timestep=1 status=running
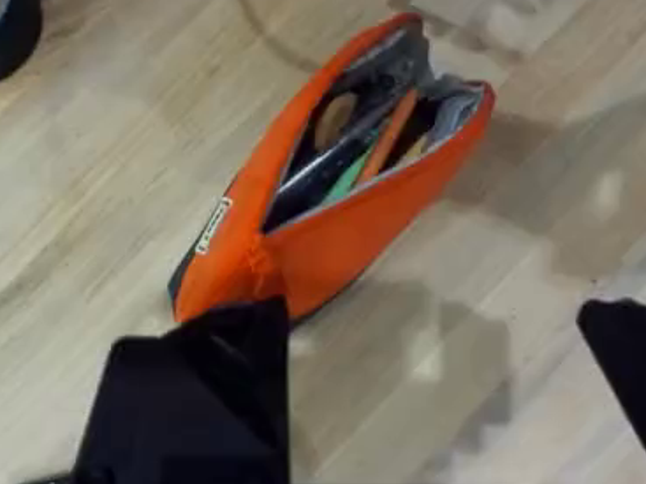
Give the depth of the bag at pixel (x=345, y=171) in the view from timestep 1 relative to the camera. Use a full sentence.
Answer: The distance from the camera to the bag at pixel (x=345, y=171) in the view from timestep 1 is 0.402 m.
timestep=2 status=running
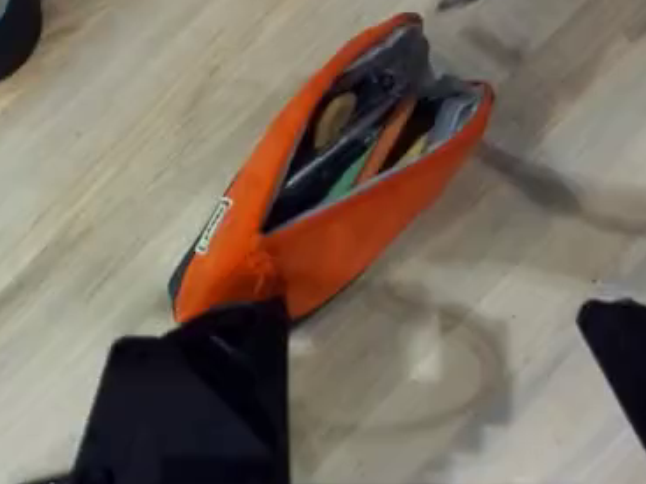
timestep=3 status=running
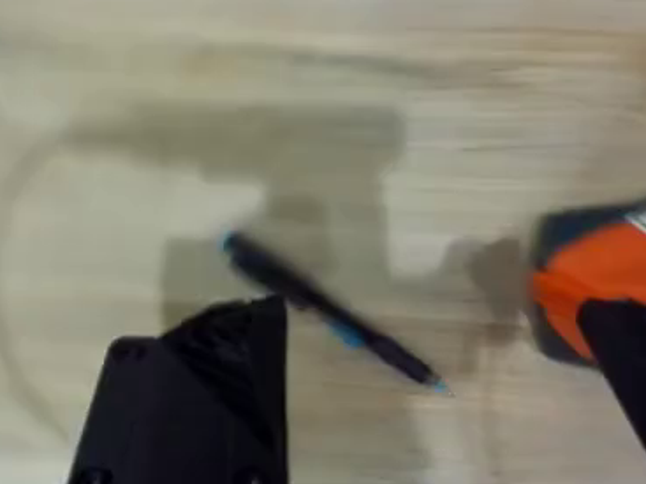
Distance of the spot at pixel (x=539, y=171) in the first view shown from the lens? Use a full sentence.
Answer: By my estimate, the spot at pixel (x=539, y=171) in the first view shown is 0.440 m from the camera.
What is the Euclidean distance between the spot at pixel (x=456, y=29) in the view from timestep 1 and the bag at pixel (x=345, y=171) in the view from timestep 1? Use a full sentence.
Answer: The direct distance between the spot at pixel (x=456, y=29) in the view from timestep 1 and the bag at pixel (x=345, y=171) in the view from timestep 1 works out to 0.138 m.
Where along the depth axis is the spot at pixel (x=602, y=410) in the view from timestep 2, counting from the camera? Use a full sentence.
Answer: The depth of the spot at pixel (x=602, y=410) in the view from timestep 2 is 0.418 m.
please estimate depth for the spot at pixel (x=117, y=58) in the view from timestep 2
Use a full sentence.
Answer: The distance from the camera to the spot at pixel (x=117, y=58) in the view from timestep 2 comes out to 0.439 m.
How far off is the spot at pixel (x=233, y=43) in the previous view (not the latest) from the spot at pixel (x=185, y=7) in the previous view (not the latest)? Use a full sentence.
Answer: The real-world distance between the spot at pixel (x=185, y=7) in the previous view (not the latest) and the spot at pixel (x=233, y=43) in the previous view (not the latest) is approximately 0.042 m.
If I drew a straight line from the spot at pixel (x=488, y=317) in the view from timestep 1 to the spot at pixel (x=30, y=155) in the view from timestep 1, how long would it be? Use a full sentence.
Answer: From the spot at pixel (x=488, y=317) in the view from timestep 1 to the spot at pixel (x=30, y=155) in the view from timestep 1 it is 0.324 m.
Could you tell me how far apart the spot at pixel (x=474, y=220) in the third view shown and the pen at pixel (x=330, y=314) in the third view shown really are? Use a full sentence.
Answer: distance from the spot at pixel (x=474, y=220) in the third view shown to the pen at pixel (x=330, y=314) in the third view shown is roughly 0.091 m
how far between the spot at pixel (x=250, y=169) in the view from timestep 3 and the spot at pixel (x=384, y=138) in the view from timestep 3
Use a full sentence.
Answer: distance from the spot at pixel (x=250, y=169) in the view from timestep 3 to the spot at pixel (x=384, y=138) in the view from timestep 3 is roughly 0.072 m
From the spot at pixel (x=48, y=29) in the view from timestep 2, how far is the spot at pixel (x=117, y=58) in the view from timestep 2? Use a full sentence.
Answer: A string stretched from the spot at pixel (x=48, y=29) in the view from timestep 2 to the spot at pixel (x=117, y=58) in the view from timestep 2 would measure 0.053 m.
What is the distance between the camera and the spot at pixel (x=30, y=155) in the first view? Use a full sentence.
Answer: In camera coordinates, the spot at pixel (x=30, y=155) in the first view has a depth of 0.426 m.
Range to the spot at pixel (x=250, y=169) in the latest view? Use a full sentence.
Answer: The distance from the camera to the spot at pixel (x=250, y=169) in the latest view is 0.333 m.
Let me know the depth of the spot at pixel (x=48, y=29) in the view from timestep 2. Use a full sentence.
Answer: The z-distance from the camera to the spot at pixel (x=48, y=29) in the view from timestep 2 is 0.440 m.
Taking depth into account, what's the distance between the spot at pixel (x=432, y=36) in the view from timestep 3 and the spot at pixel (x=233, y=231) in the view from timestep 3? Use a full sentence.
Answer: The spot at pixel (x=432, y=36) in the view from timestep 3 and the spot at pixel (x=233, y=231) in the view from timestep 3 are 0.145 m apart.
